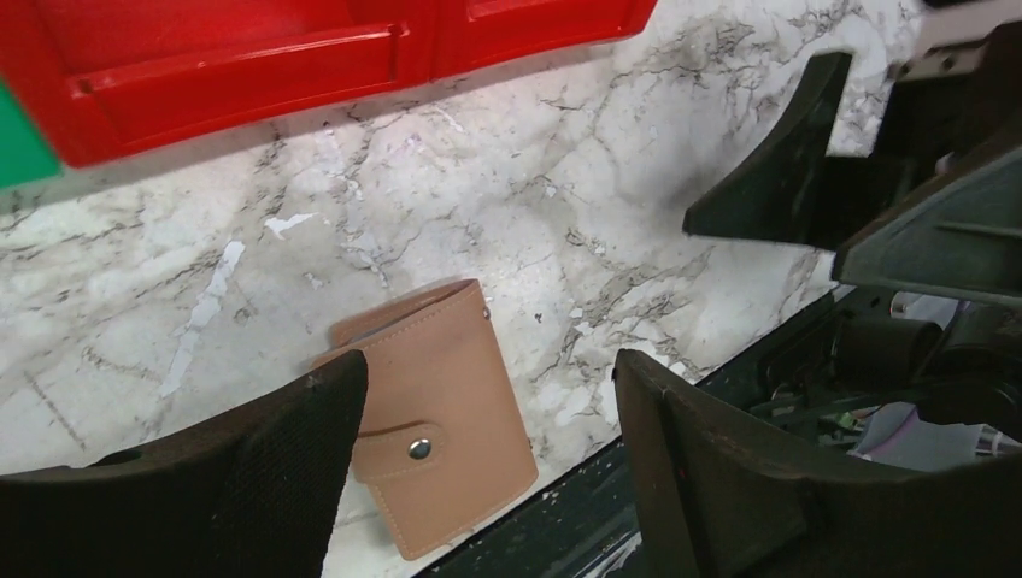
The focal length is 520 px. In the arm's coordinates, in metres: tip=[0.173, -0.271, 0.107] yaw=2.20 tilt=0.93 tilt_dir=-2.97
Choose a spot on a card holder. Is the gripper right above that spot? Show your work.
Card holder: pixel (441, 460)
Where the gripper would land: (399, 328)
Error right in the image ≈ 0.017 m
Error up in the image ≈ -0.060 m
Image right, in the arm's axes = (cos(yaw), sin(yaw)) = (cos(2.20), sin(2.20)) = (-0.589, 0.808)
Image up, in the arm's axes = (-sin(yaw), cos(yaw)) = (-0.808, -0.589)
Move = error right × image right + error up × image up = 0.017 × (-0.589, 0.808) + (-0.060) × (-0.808, -0.589) = (0.038, 0.049) m
New position = tip + move = (0.173, -0.271) + (0.038, 0.049) = (0.211, -0.222) m
Length of the move = √(0.038² + 0.049²) = 0.062 m
Lined up (within 0.02 m)? 0.062 ≥ 0.02, so no
